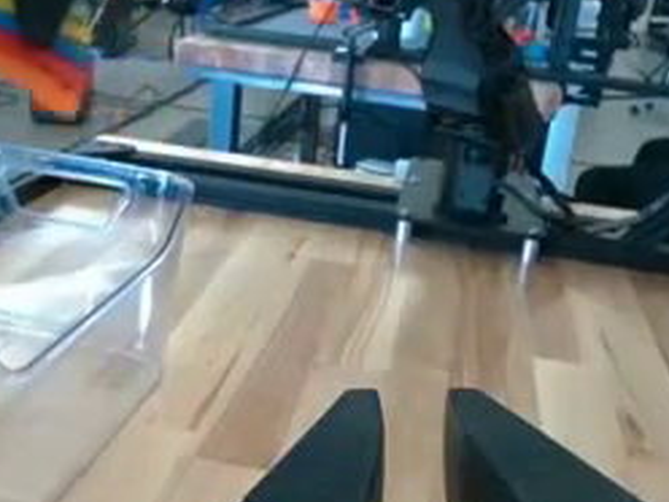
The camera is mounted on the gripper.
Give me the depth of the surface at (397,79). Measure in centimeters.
Somewhere near 174.0 cm.
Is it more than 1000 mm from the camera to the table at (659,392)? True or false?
false
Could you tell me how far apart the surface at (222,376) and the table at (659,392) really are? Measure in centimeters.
About 26.4 cm apart.
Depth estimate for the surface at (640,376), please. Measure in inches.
21.5 in or so.
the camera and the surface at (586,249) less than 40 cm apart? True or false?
false
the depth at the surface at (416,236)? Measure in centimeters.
Looks like 75.3 cm.
